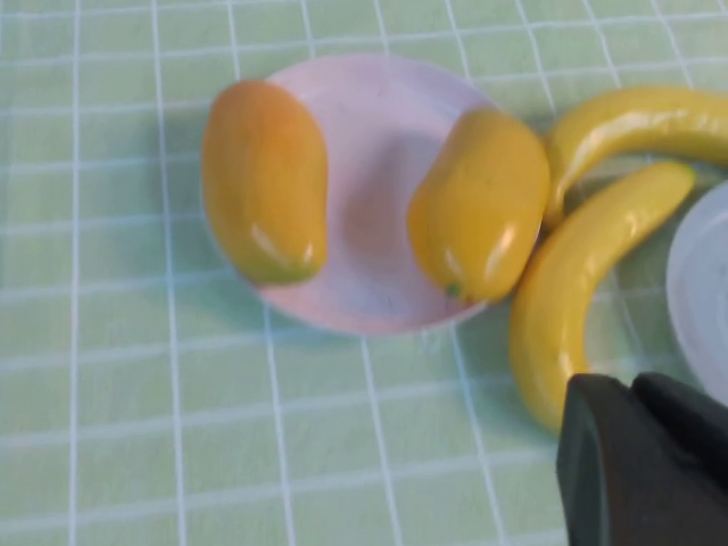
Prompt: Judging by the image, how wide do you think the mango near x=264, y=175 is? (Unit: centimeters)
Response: It's about 6.1 cm across.

